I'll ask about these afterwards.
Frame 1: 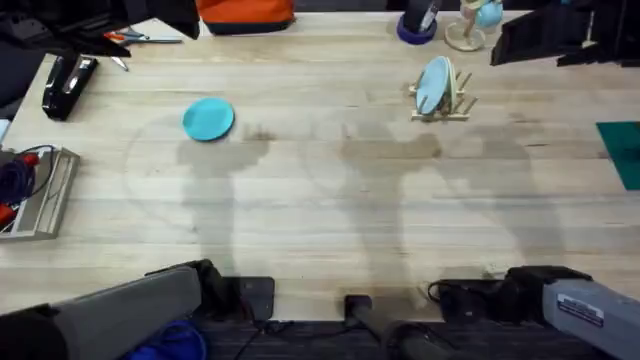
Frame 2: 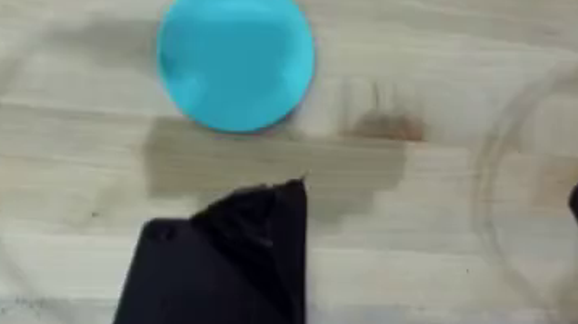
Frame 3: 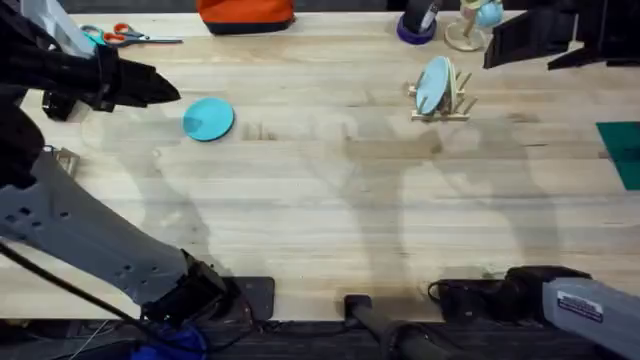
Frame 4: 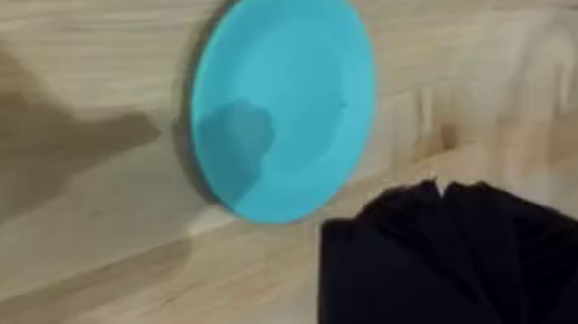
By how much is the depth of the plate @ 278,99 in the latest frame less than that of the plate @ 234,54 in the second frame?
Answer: 16.3 cm
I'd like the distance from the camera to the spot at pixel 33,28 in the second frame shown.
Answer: ~41.4 cm
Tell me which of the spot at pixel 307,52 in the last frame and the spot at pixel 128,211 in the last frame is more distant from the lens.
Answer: The spot at pixel 307,52 in the last frame
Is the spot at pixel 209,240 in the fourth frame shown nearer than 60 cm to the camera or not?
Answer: Yes
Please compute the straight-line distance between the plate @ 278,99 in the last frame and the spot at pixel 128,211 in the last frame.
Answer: ~8.5 cm
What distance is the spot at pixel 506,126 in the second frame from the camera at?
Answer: ~48.8 cm
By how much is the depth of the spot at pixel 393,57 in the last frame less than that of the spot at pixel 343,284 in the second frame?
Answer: 14.5 cm
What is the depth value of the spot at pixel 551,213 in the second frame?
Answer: ~50.5 cm
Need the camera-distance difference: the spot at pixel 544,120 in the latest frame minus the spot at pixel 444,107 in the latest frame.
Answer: ~10.8 cm
